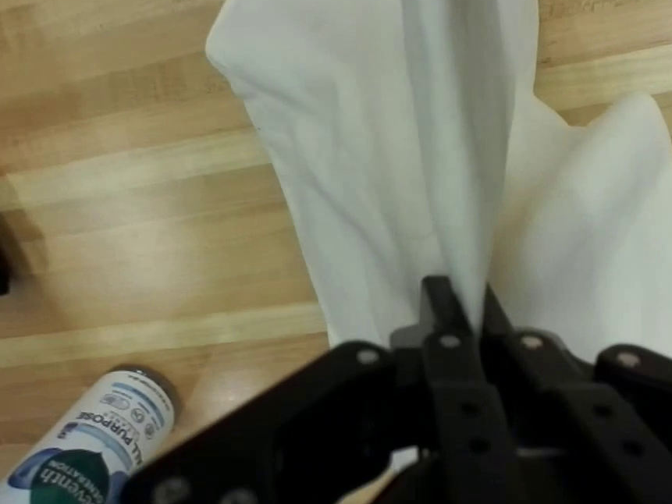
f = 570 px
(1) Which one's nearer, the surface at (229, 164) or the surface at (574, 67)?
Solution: The surface at (574, 67).
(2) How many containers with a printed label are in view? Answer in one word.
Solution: One
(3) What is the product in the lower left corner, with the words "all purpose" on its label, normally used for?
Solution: Cleaning surfaces
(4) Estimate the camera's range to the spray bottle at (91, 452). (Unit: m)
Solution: 0.393 meters.
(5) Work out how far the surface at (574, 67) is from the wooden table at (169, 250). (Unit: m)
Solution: 0.302 meters.
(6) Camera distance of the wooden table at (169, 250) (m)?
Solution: 0.432 meters.
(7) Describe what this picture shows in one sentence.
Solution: A black robot gripper holds a piece of white fabric above a wooden surface, with a labelled container lying at the lower left.
